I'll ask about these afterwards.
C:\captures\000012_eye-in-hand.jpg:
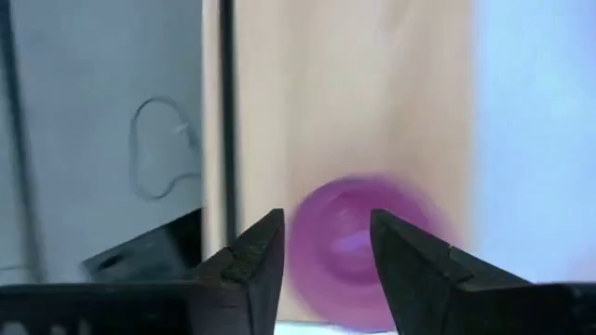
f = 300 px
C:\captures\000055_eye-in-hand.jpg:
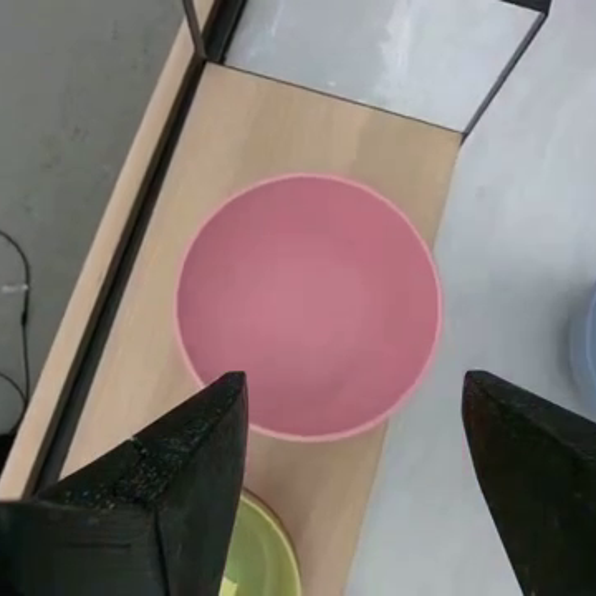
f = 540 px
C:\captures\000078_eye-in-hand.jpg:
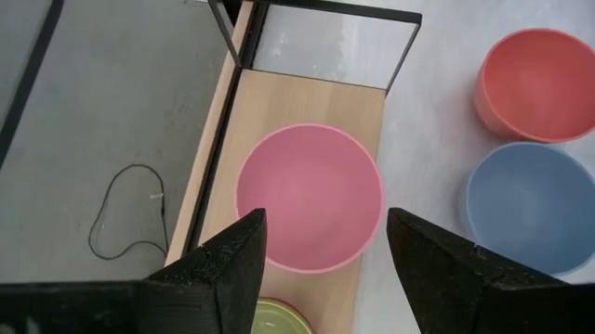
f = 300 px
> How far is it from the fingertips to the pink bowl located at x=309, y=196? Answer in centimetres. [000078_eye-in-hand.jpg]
25.8
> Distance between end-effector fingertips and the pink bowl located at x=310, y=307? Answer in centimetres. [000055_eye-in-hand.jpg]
25.4
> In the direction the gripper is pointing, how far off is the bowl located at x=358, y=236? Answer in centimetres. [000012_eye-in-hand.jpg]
12.2
